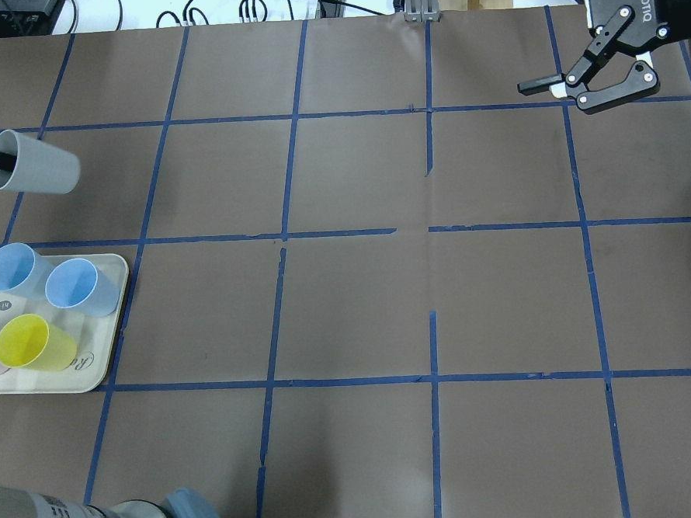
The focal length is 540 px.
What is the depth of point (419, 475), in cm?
73.0
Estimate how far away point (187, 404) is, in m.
0.790
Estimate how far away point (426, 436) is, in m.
0.752
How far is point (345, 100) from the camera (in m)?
0.998
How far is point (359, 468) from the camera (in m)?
0.740
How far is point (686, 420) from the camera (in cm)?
74.4
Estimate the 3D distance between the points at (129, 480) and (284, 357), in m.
0.260
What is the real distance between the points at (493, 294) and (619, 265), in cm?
20.1
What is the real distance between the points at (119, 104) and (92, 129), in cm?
7.0
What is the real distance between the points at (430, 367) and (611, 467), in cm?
27.5
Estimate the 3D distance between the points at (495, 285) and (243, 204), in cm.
44.5
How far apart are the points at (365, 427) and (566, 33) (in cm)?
79.8
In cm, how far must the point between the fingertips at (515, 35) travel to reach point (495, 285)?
45.7
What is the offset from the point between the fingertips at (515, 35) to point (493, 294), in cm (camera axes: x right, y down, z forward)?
3.4, 25.5, 38.4
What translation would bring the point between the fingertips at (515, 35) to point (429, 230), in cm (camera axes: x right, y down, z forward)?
-6.2, 15.5, 43.3
